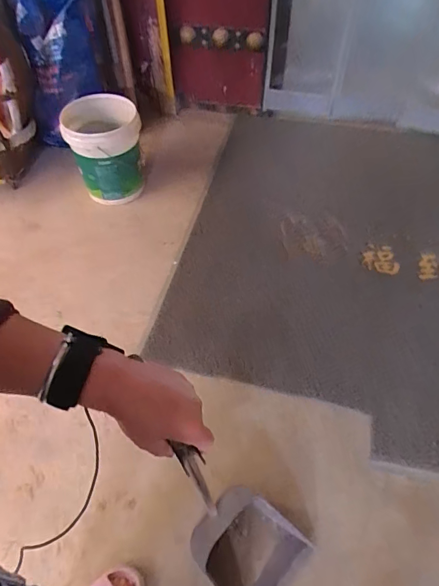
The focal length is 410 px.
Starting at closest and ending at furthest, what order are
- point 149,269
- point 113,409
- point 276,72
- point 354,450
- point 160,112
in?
point 113,409 < point 354,450 < point 149,269 < point 276,72 < point 160,112

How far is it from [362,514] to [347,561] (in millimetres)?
120

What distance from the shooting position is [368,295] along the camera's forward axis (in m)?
1.49

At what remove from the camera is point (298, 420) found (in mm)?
1212

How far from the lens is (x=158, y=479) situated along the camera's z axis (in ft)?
3.53

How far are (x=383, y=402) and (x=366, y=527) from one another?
35.7cm

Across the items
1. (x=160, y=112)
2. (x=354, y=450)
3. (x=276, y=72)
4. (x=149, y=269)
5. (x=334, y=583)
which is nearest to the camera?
(x=334, y=583)

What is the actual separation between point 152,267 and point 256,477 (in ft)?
2.79

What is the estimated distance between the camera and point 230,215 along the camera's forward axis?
5.540 feet

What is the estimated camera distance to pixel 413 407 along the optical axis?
1.25 m

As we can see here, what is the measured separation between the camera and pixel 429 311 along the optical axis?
142.5 cm

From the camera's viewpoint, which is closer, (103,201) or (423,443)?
(423,443)

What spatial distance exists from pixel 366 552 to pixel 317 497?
16.5cm

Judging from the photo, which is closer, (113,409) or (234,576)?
(113,409)

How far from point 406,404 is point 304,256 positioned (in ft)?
2.13

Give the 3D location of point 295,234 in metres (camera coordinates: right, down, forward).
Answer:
(0.315, -0.240, 1.686)

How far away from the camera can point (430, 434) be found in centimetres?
120.1

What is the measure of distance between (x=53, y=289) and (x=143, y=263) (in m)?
0.37

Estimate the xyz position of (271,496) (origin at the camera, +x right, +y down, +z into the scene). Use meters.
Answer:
(0.139, 0.547, 1.102)

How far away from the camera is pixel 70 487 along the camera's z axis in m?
1.17

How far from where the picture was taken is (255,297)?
60.03 inches

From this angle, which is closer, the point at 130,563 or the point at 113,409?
the point at 113,409

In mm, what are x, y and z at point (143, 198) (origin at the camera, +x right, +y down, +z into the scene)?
(-345, -429, 1855)
